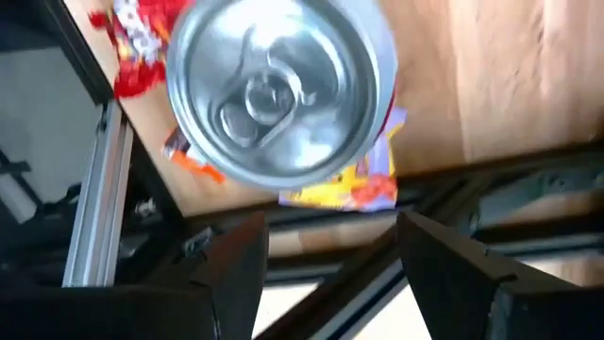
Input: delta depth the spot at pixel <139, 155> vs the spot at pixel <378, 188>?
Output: 4.9 cm.
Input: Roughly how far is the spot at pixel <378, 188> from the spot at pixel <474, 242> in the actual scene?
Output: 11.9 cm.
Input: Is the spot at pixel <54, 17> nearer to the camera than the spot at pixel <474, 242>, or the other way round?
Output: The spot at pixel <474, 242>.
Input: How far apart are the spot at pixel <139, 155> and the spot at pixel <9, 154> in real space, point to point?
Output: 13.7 cm.
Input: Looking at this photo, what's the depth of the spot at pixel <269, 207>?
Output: 23.9 cm.
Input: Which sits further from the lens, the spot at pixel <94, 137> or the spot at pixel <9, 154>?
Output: The spot at pixel <9, 154>.
